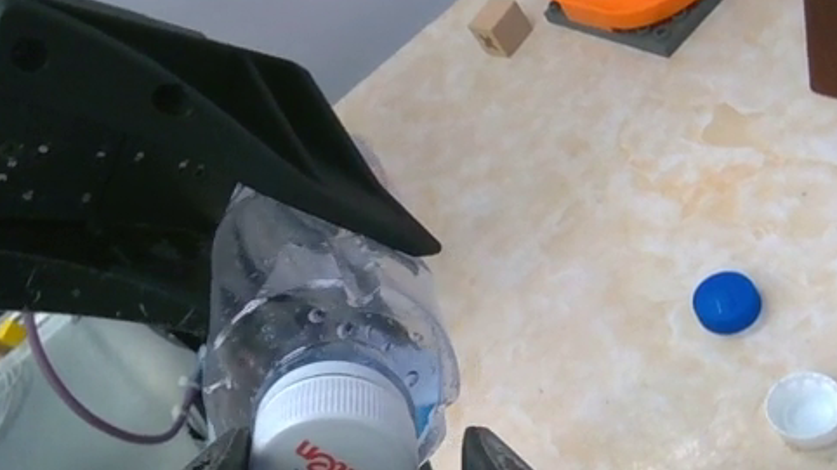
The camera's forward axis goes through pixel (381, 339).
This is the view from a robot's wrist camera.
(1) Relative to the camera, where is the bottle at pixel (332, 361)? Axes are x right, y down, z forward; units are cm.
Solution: (-0.9, 0.4, 14.4)
